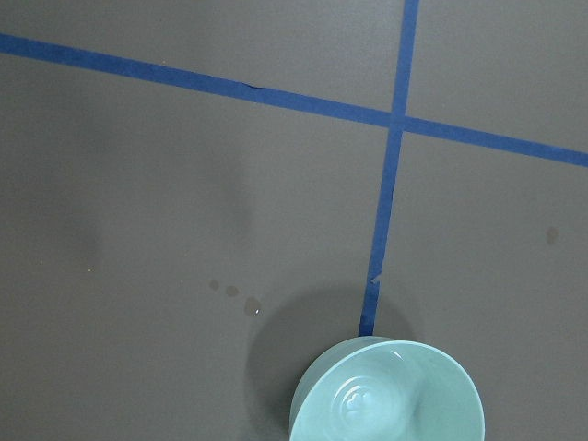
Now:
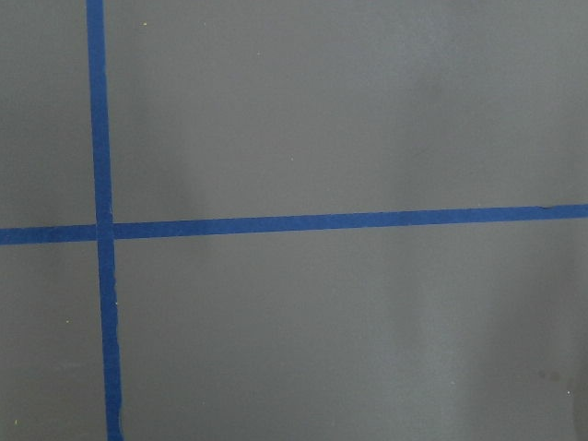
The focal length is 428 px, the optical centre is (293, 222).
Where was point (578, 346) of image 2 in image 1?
[271, 263]
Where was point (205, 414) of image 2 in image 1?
out of view
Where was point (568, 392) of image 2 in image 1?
[249, 315]
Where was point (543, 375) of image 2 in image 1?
[219, 289]
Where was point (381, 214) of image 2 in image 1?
[31, 45]
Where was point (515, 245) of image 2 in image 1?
[208, 125]
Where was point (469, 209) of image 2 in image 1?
[154, 67]
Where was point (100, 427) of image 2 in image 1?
out of view
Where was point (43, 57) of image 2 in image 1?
out of view
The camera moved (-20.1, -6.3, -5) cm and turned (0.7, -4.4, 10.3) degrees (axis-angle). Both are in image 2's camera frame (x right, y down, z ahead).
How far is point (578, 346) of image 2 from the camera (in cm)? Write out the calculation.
Match in image 1: (271, 263)
Lens distortion: small
Without the rotation = (271, 263) rotated by (-0.7, 4.4, -10.3) degrees = (312, 269)
Shift in x = 312 - 578 = -266 px
Pixels from centre = 312 - 293 = 19 px
Depth = (focal length * move right - pixels from centre * move ahead) / shift = (428 * (-20.1) - 19 * (-5)) / (-266) = (-8602.8 - (-95)) / (-266) = -8507.8 / (-266) = 32.0 cm
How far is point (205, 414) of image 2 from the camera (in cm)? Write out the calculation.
Match in image 1: out of view, so can't triangulate
Depth: about 28.1 cm
